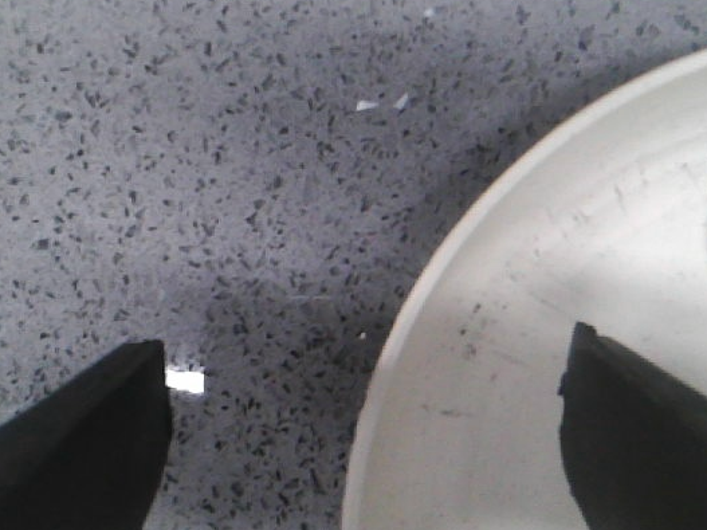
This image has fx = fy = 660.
distance camera to point (325,199) (cm) = 15.2
point (451,412) depth from viewpoint (cm) = 14.9
Euclidean point (153,95)–point (69,134) (cm) = 2.2
distance from camera to point (523,431) (cm) = 14.8
less depth (point (27,46) vs point (403,337)) = point (403,337)
